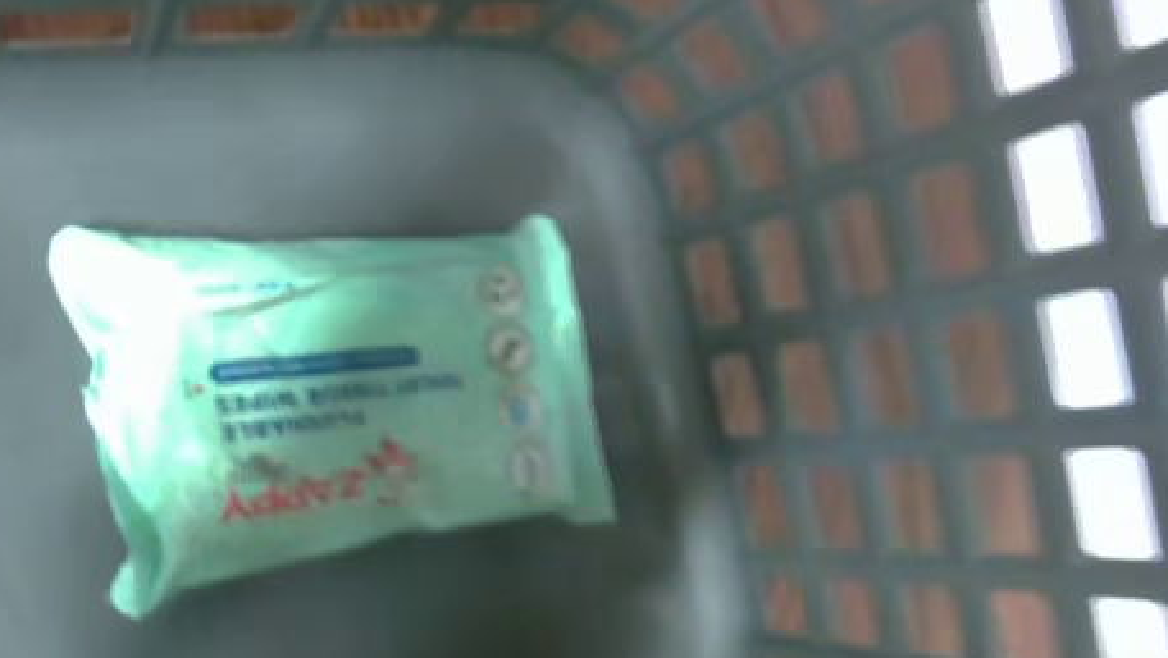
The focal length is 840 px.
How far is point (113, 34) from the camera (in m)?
0.17
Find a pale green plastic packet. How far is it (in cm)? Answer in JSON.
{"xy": [336, 395], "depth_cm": 18.7}
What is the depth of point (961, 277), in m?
0.20
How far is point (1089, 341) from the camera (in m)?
0.18
